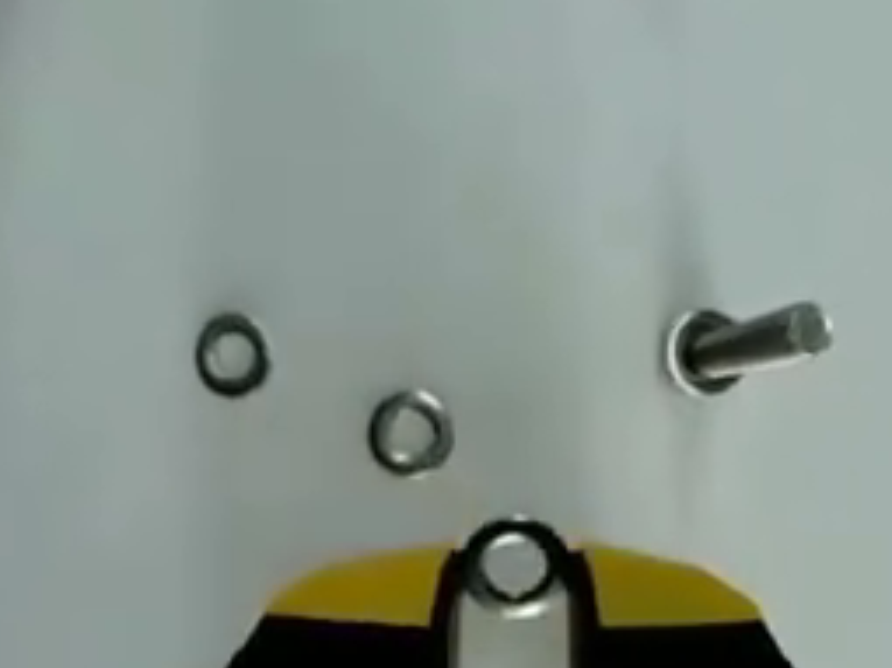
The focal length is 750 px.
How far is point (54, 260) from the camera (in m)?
0.170
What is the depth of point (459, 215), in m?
0.174
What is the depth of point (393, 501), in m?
0.158
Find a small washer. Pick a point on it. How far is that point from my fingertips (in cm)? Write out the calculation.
Where the fingertips would meet: at (502, 568), depth ≈ 12.5 cm
Small washer: at (411, 459), depth ≈ 16.0 cm
Forward = object depth - fingertip depth = 16.0 - 12.5 = 3.5 cm
Right of the fingertips ≈ -2.0 cm
Down from the fingertips ≈ -1.0 cm
Straight-line distance = √(forward² + right² + down²) = √(3.5² + (-2.0)² + (-1.0)²) = 4.2 cm
